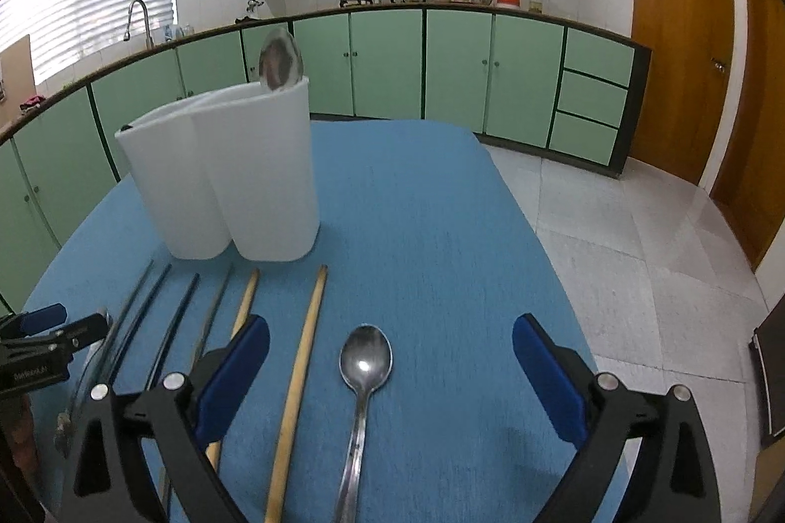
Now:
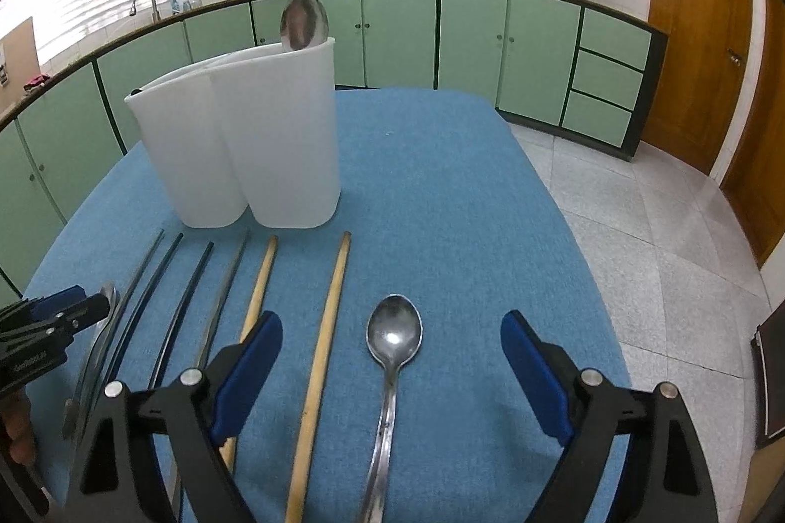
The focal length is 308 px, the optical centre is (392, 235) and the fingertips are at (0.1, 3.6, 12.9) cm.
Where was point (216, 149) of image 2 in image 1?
[200, 185]
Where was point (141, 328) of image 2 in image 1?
[132, 352]
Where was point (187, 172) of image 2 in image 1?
[176, 205]
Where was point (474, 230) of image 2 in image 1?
[448, 261]
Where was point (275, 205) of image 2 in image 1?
[257, 239]
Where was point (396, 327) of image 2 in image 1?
[368, 355]
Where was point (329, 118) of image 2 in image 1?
[305, 156]
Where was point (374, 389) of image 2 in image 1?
[347, 414]
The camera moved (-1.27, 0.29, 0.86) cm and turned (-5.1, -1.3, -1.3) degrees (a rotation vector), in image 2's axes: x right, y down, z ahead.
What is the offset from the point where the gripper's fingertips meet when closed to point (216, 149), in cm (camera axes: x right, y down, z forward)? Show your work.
In image 1: (200, 185)
Lens distortion: too large to triangulate
Depth by eye ≈ 17.7 cm
Right of the camera ≈ -11.9 cm
Down from the camera ≈ -5.8 cm
From the fingertips = (right, down, depth) - fingertips = (-11.9, -5.8, 17.7) - (0.1, 3.6, 12.9) = (-12.0, -9.4, 4.8) cm
Between the fingers? no
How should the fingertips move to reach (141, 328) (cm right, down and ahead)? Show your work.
In image 1: (132, 352)
Lens distortion: too large to triangulate
Depth by eye ≈ 14.8 cm
Right of the camera ≈ -16.9 cm
Down from the camera ≈ 6.3 cm
From the fingertips = (right, down, depth) - fingertips = (-16.9, 6.3, 14.8) - (0.1, 3.6, 12.9) = (-17.0, 2.7, 1.9) cm
Between the fingers? no
